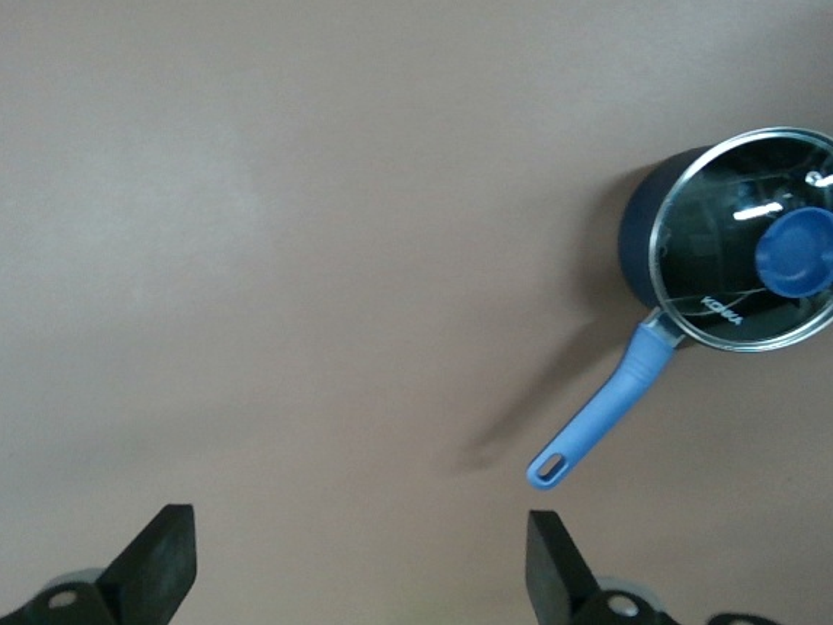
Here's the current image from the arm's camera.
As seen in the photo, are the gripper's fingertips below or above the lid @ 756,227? below
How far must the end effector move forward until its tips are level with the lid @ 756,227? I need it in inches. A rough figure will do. 10
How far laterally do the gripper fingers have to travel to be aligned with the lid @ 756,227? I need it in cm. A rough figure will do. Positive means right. 28
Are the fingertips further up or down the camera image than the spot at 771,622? up
